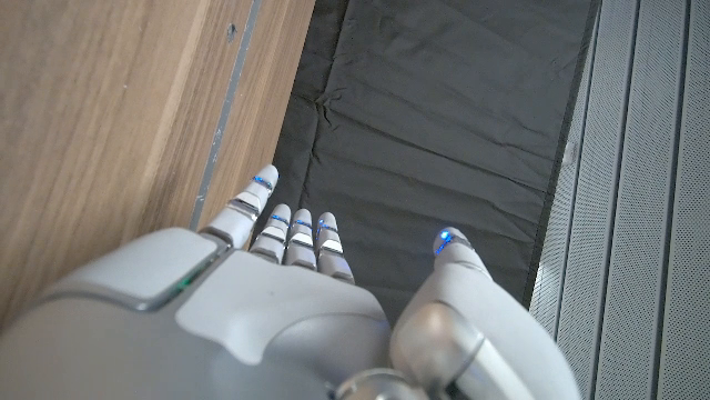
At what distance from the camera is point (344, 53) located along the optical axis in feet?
2.114

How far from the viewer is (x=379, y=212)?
66.8cm

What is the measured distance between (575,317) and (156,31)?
1.838 meters

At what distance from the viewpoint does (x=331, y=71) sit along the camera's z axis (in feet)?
2.079

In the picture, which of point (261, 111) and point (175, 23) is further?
point (261, 111)

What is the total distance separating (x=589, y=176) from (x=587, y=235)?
30.7 cm

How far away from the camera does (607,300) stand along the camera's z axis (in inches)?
46.16

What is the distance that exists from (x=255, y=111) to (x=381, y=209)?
415 millimetres

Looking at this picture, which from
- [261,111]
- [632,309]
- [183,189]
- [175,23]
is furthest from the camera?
[632,309]

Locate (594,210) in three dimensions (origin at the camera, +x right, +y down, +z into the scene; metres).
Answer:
(1.292, 0.022, 1.303)

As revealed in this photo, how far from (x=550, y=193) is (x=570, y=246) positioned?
0.878 m

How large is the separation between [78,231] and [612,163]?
1887 mm

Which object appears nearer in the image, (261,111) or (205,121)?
(205,121)

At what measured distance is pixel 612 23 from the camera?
1419 millimetres

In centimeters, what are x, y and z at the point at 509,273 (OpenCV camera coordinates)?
(50.0, 19.7, 77.1)

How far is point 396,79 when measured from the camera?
0.685 m

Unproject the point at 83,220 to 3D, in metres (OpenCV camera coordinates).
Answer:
(-0.137, 0.007, 0.127)

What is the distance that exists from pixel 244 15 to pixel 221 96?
0.079 m

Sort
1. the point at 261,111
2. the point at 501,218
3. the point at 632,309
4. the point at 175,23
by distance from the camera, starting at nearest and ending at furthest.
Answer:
the point at 175,23 < the point at 261,111 < the point at 501,218 < the point at 632,309

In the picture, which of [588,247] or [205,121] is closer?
[205,121]

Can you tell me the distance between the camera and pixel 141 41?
0.441 feet

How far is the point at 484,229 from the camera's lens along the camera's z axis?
74.7 centimetres

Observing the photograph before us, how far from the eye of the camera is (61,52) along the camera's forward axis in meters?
0.099
